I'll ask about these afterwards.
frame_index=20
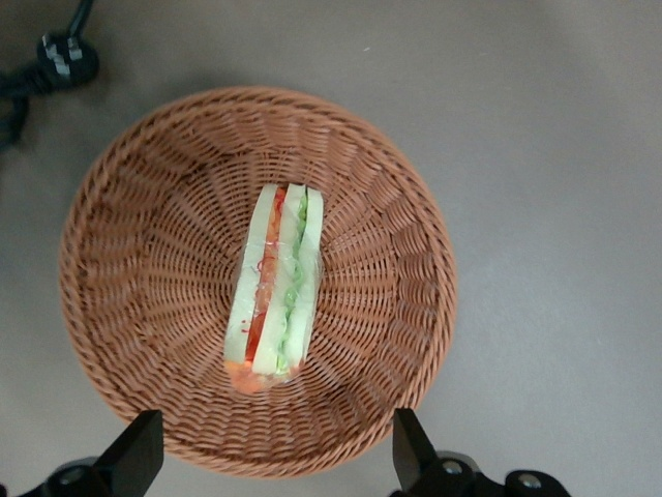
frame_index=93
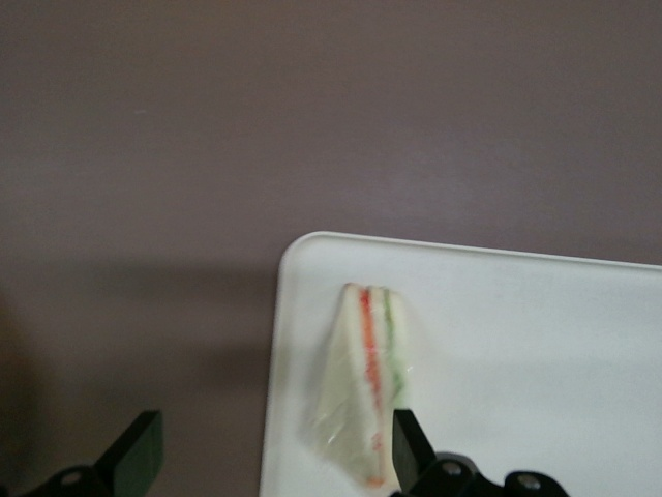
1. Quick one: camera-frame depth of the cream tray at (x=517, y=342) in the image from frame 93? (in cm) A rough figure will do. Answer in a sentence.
From where the picture was taken, the cream tray at (x=517, y=342) in the image from frame 93 is about 35 cm away.
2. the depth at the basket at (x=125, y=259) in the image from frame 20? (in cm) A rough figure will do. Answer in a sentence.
Seen from the camera, the basket at (x=125, y=259) in the image from frame 20 lies at a depth of 32 cm.
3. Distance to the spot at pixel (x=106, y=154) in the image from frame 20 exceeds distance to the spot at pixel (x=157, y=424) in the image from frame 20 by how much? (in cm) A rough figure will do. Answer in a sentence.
The depth gap between the spot at pixel (x=157, y=424) in the image from frame 20 and the farther spot at pixel (x=106, y=154) in the image from frame 20 is 14 cm.
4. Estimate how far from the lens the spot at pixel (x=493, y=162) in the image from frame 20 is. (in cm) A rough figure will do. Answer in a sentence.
The camera depth at the spot at pixel (x=493, y=162) in the image from frame 20 is 33 cm.
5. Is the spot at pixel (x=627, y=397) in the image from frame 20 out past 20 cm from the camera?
yes
